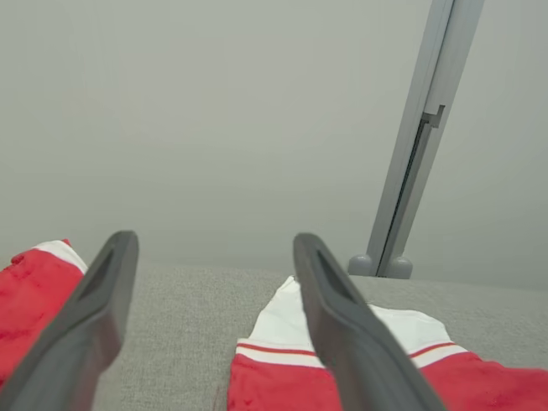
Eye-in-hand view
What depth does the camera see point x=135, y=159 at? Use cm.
That's 63.3 cm.
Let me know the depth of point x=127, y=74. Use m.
Point x=127, y=74 sits about 0.583 m away.
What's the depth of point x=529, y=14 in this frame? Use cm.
60.1 cm from the camera.
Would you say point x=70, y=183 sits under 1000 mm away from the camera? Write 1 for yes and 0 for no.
1
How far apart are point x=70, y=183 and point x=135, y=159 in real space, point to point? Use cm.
Best guess: 11.8 cm.
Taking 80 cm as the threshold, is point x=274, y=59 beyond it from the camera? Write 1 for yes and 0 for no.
0
